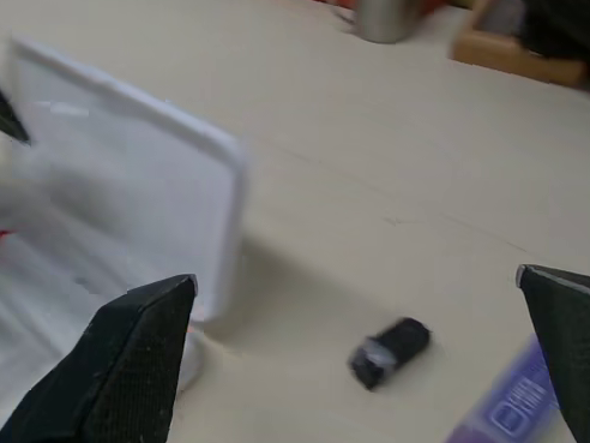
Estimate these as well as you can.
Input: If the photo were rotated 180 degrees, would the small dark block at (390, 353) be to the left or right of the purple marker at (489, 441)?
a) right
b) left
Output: a) right
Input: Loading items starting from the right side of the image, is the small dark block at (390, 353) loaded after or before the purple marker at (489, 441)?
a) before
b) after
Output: b) after
